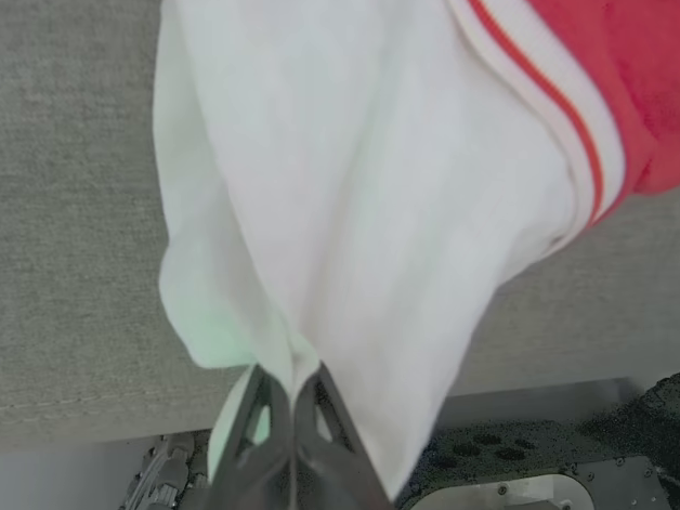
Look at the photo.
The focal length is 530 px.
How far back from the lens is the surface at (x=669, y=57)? 14.8cm
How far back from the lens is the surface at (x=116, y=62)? 12.9cm
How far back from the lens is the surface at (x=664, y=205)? 17.4cm
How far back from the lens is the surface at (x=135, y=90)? 13.1cm
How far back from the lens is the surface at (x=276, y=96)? 12.0cm
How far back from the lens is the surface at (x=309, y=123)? 12.2cm
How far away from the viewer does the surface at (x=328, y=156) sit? 12.3cm
